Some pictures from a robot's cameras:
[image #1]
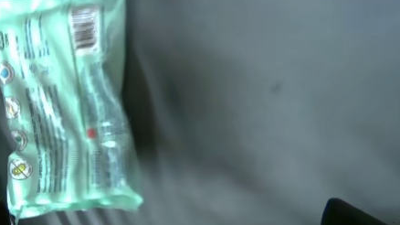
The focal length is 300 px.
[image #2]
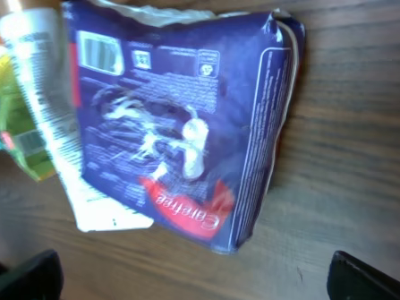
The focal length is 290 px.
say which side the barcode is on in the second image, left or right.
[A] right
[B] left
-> [B] left
